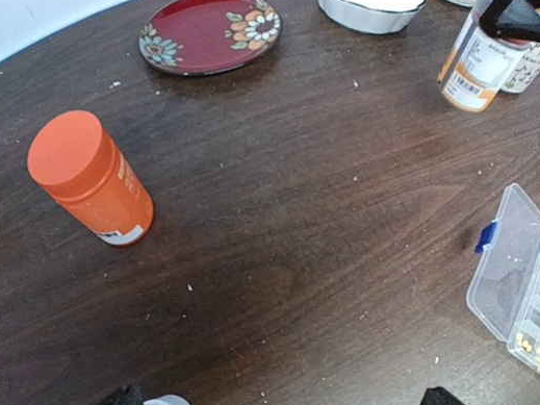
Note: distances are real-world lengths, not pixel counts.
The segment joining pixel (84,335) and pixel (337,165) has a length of 0.250 meters.
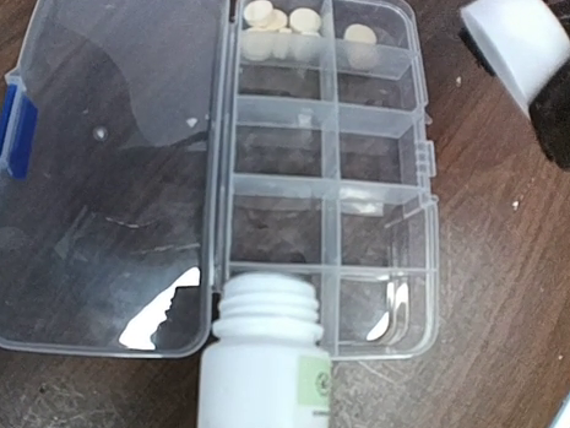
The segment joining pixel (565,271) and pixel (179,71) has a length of 0.173 meters.
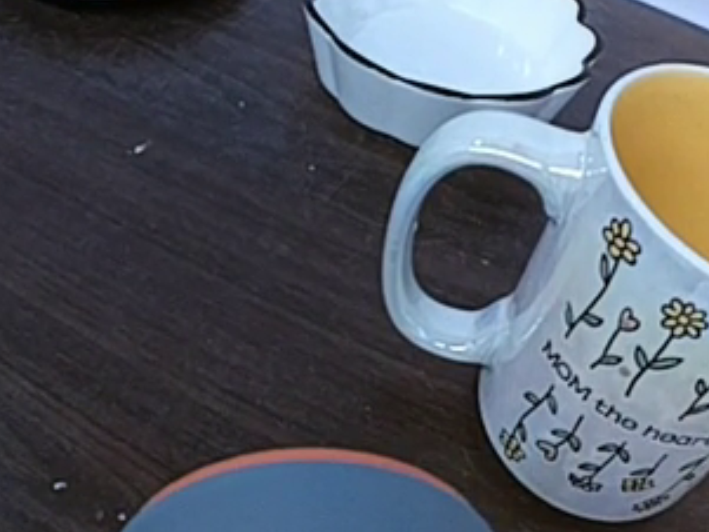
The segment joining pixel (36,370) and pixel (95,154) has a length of 0.106 meters.
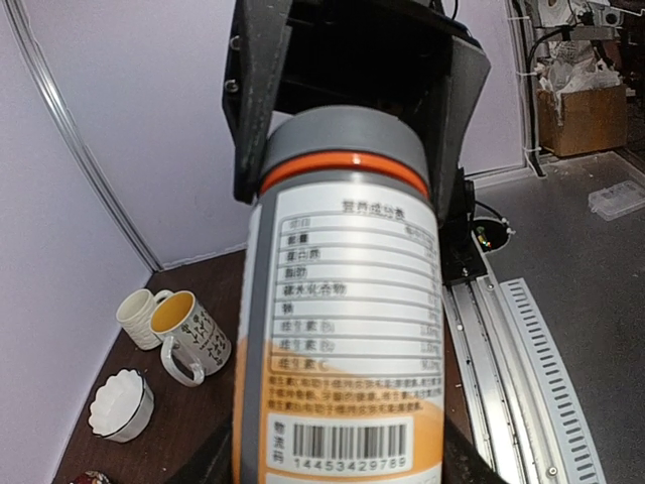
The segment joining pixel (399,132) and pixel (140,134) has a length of 0.793 meters.
